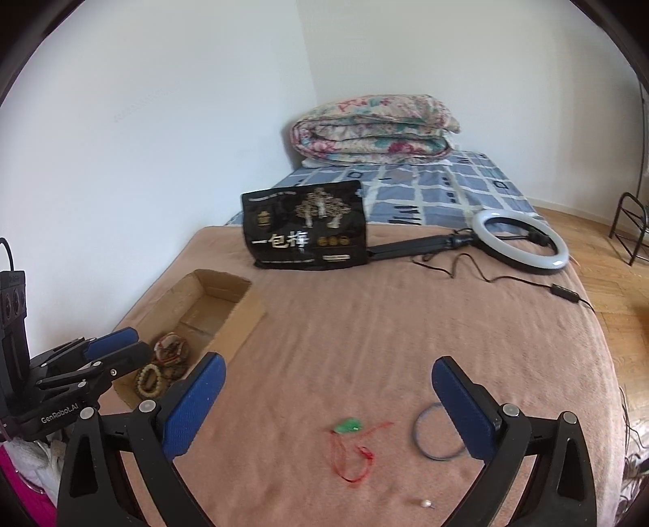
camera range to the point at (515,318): 29.6 cm
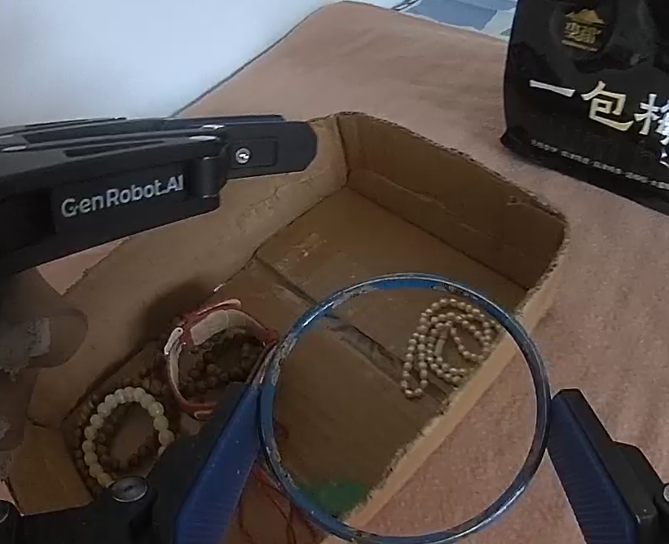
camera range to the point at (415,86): 41.5 cm
